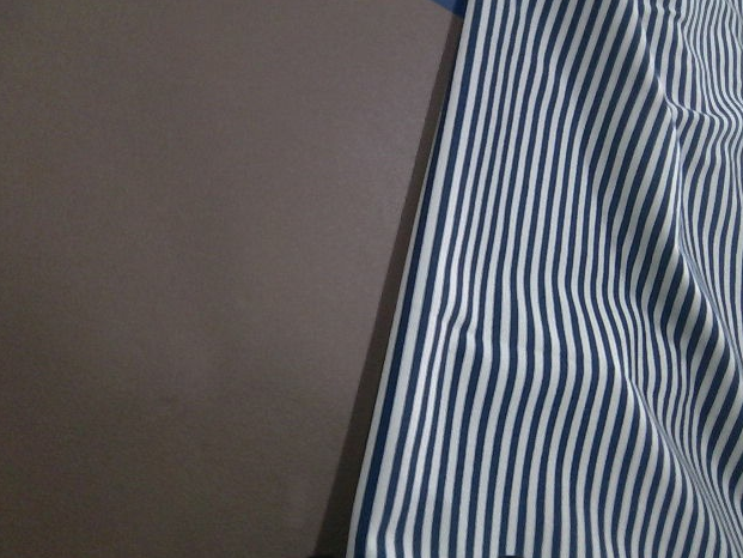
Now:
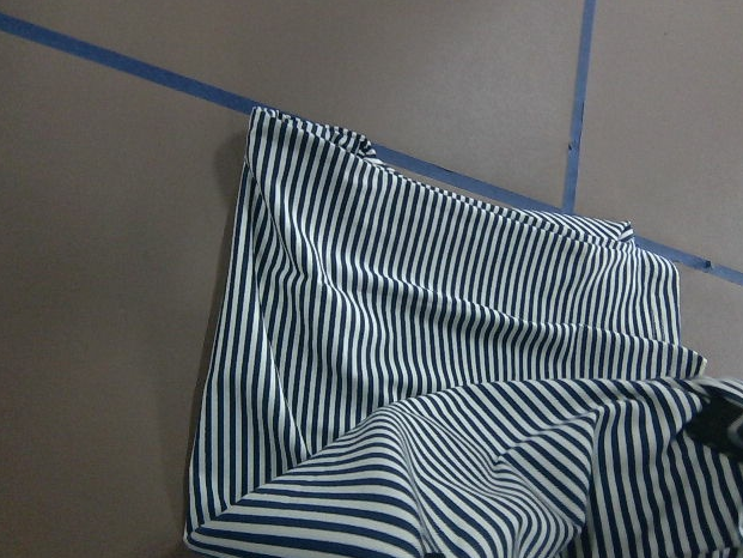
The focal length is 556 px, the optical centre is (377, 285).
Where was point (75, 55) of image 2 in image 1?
out of view
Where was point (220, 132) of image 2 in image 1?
out of view
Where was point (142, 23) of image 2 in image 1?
out of view
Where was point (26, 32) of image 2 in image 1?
out of view
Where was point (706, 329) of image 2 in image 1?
out of view
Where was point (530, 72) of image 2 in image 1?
out of view
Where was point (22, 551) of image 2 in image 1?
out of view
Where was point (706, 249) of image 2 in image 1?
out of view
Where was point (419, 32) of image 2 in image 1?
out of view
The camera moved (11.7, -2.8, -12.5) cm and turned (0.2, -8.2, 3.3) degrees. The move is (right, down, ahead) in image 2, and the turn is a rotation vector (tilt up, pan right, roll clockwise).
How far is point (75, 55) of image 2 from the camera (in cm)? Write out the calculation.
Same point in image 1: out of view, so can't triangulate
Depth ≈ 31.3 cm
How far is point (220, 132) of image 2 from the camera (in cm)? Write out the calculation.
Same point in image 1: out of view, so can't triangulate
Depth ≈ 32.8 cm
